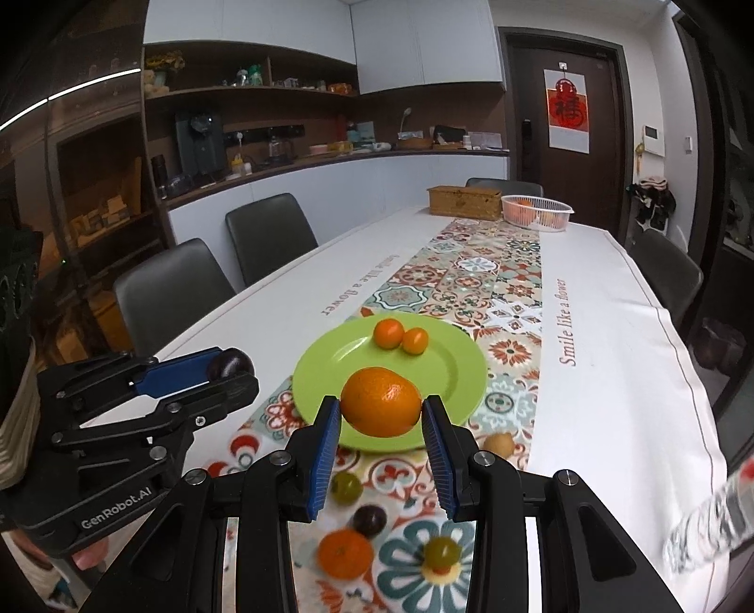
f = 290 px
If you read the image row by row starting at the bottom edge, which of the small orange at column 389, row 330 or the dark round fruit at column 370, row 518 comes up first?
the dark round fruit

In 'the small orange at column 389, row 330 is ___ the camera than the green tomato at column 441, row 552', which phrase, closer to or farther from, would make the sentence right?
farther from

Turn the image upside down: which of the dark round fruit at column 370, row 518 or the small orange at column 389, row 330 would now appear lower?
the small orange

